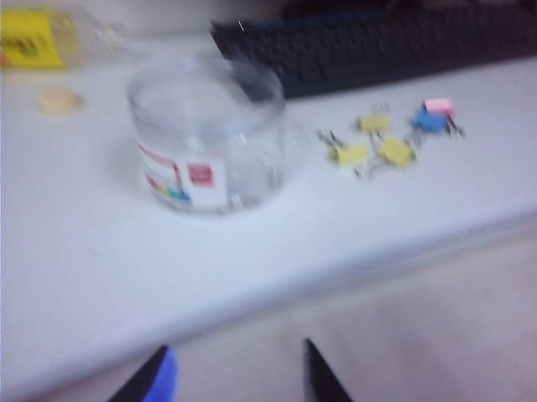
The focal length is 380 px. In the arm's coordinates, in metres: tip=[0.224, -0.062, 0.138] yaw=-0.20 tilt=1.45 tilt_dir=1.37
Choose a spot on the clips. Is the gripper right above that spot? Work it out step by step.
Clips: pixel (394, 152)
Where the gripper would land: below the image
Error right in the image ~ 0.100 m
Error up in the image ~ 0.211 m
Image right, in the arm's axes = (cos(yaw), sin(yaw)) = (cos(-0.20), sin(-0.20)) = (0.980, -0.199)
Image up, in the arm's axes = (-sin(yaw), cos(yaw)) = (0.199, 0.980)
Move = error right * image right + error up * image up = 0.100 * (0.980, -0.199) + 0.211 * (0.199, 0.980) = (0.140, 0.187) m
Target = tip + move = (0.224, -0.062) + (0.140, 0.187) = (0.364, 0.125) m
Distance to move = sqrt(0.140**2 + 0.187**2) = 0.234 m
Lined up (within 0.02 m)? 0.234 >= 0.02, so no
